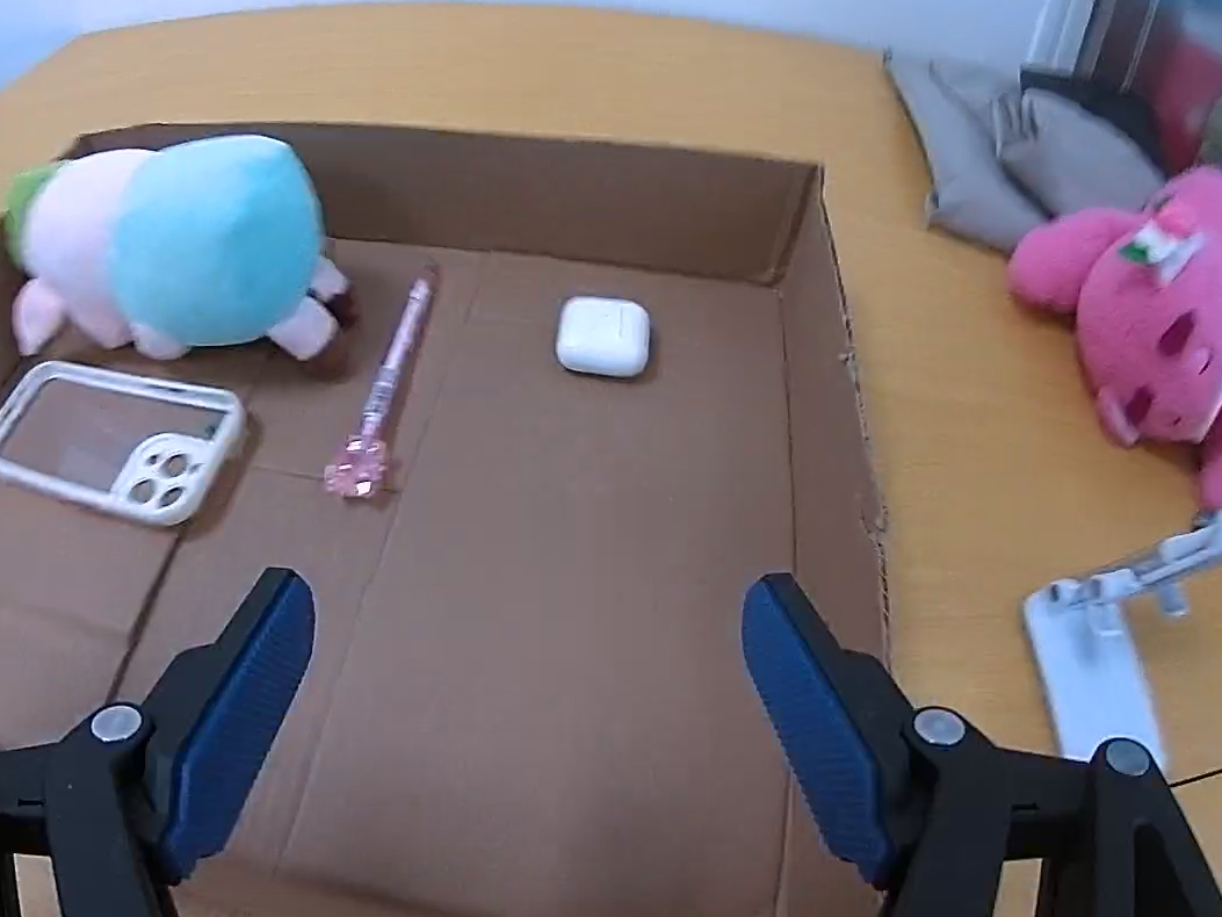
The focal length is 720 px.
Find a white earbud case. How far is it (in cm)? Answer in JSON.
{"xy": [604, 337], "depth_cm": 33.5}
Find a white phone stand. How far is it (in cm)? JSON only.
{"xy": [1114, 627], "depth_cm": 23.3}
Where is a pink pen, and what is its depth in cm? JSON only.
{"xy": [389, 383], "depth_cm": 33.0}
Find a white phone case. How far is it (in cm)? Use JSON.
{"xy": [110, 441], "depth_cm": 30.8}
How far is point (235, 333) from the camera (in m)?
0.311
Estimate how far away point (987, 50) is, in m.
0.671
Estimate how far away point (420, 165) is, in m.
0.366
